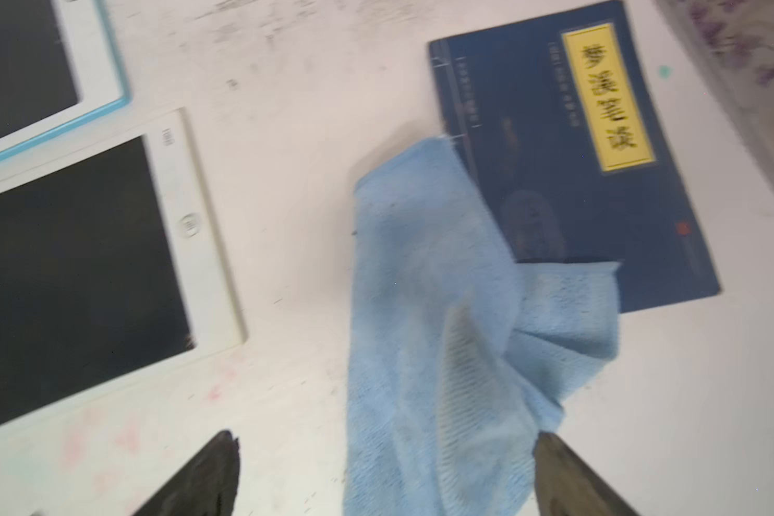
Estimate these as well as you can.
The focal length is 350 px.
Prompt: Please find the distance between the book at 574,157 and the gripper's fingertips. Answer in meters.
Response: around 0.201 m

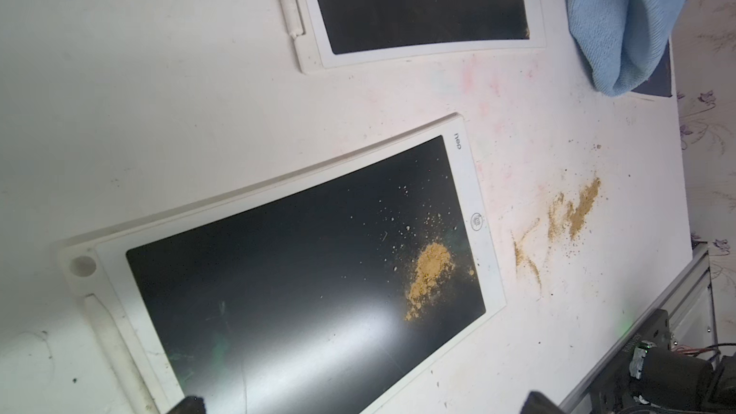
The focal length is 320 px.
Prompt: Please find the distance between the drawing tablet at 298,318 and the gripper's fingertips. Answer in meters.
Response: around 0.101 m

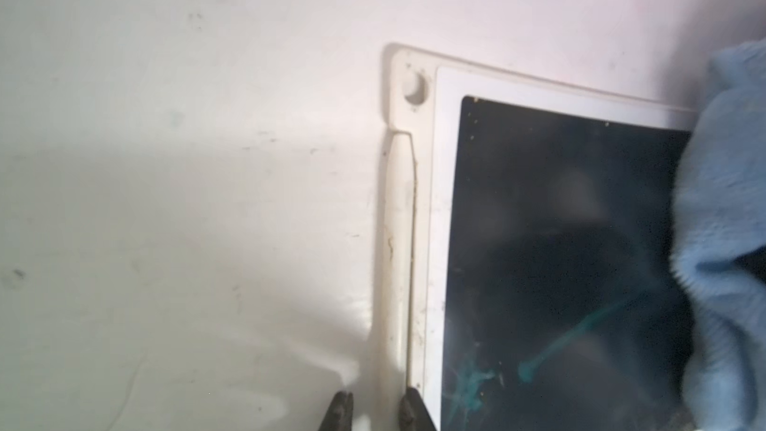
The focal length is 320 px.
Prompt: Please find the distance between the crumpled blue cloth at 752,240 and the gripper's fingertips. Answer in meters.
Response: around 0.144 m

